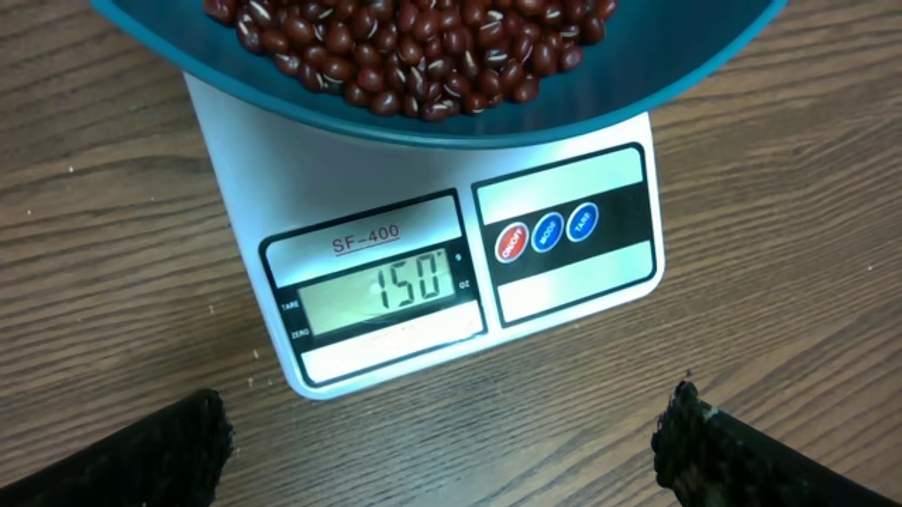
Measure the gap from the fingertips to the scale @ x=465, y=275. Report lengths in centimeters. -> I estimate 7.6 centimetres.
